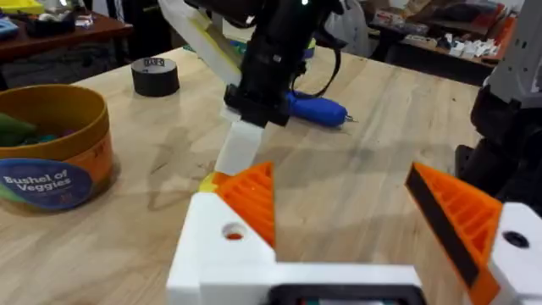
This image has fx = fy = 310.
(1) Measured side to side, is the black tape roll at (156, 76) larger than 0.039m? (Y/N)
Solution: Y
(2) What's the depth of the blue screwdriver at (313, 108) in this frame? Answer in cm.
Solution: approx. 55.9cm
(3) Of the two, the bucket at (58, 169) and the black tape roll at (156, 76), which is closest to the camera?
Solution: the bucket
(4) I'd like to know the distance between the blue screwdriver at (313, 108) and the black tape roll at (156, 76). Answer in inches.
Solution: approx. 11.7in
